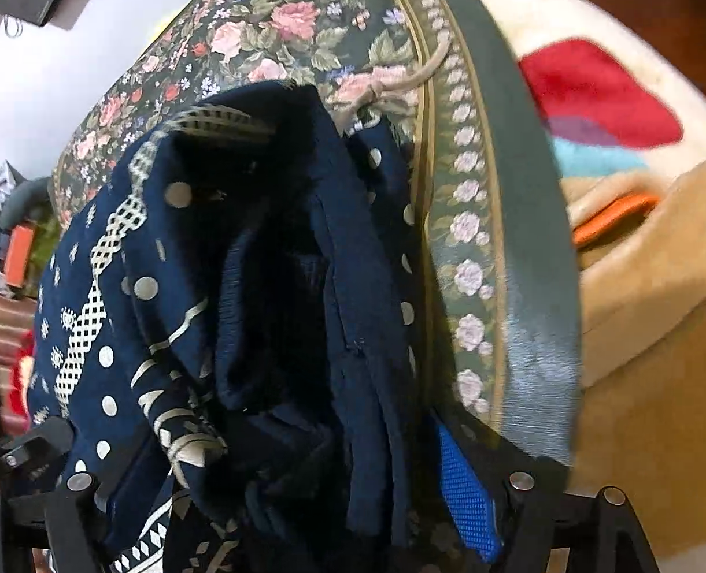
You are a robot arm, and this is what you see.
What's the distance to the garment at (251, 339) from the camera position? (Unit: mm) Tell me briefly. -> 89 mm.
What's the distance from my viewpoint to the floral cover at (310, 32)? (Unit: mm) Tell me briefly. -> I'd estimate 253 mm.
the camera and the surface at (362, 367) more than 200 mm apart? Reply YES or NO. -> NO
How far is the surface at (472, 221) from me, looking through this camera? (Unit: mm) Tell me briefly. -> 120 mm or so.
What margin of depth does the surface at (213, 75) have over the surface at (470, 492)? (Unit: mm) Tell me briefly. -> The surface at (213, 75) is 208 mm farther back.
